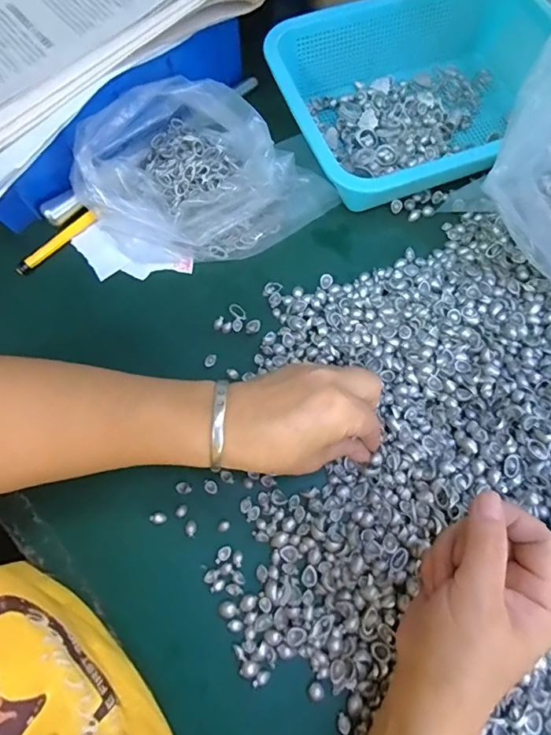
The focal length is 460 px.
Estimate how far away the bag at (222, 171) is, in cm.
38.7
